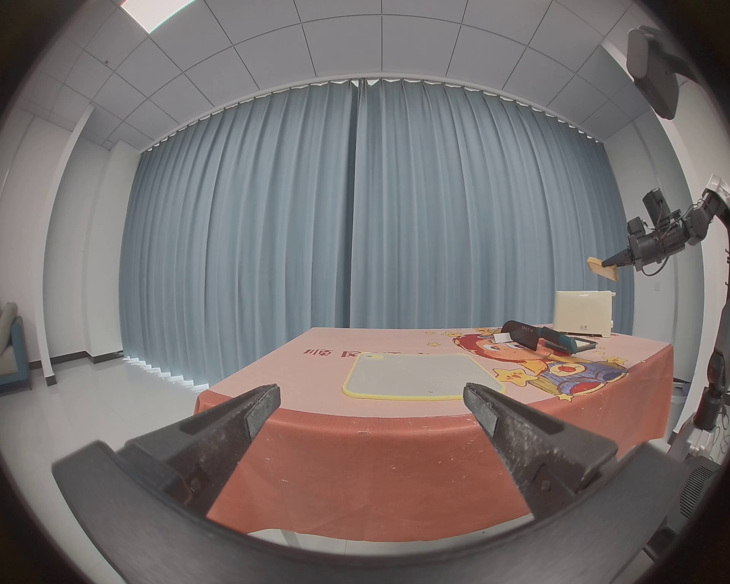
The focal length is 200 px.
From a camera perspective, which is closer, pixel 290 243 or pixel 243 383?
pixel 243 383

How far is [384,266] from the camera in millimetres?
1244

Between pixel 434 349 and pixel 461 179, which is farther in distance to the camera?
pixel 461 179

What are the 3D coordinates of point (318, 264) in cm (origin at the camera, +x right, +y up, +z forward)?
(-30.2, 17.7, 127.3)

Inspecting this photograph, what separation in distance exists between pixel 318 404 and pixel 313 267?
1.116 m

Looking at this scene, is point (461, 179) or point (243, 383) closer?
point (243, 383)

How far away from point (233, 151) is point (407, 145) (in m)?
1.521

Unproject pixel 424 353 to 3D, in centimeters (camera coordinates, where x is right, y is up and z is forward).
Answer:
(14.8, -15.0, 45.9)

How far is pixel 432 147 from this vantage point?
4.099ft

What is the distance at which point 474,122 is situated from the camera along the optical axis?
1.199 m

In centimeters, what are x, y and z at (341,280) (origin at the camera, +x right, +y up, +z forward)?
(-14.1, 7.0, 125.9)

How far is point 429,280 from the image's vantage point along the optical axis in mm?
1240

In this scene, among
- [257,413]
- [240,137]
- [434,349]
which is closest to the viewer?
[257,413]

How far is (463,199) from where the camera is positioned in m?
1.224

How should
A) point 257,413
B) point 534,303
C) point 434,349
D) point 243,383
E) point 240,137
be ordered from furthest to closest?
point 240,137
point 534,303
point 434,349
point 243,383
point 257,413

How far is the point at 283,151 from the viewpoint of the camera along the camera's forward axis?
1.314m

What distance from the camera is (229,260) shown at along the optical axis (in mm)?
1341

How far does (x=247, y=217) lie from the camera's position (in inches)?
52.24

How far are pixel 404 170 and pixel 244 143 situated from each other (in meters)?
1.463

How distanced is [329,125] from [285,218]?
863 millimetres

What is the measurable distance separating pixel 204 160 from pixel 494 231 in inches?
102.98

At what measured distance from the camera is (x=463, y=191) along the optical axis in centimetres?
122.2

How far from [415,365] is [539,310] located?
1.470 m
